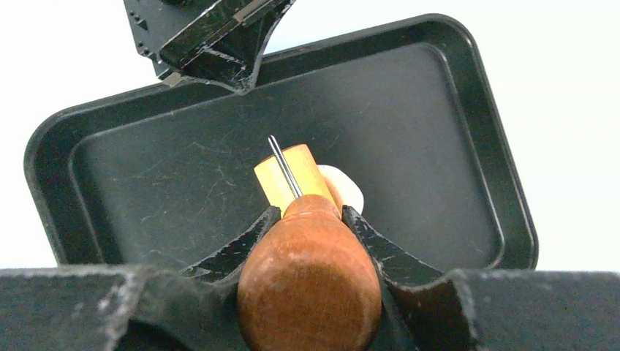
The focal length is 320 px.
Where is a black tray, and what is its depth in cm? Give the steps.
Pixel: (142, 159)
Edge pixels: (27, 149), (505, 141)
Size in the image = √((505 − 27)² + (149 − 141)²) = 478 px
Physical size ≈ 34.9 cm
Distance from the camera = focal length × physical size / size in the image = 320 × 34.9 / 478 = 23.4 cm
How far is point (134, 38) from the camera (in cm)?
15.3
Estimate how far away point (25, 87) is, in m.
0.220
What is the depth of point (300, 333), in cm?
6.4
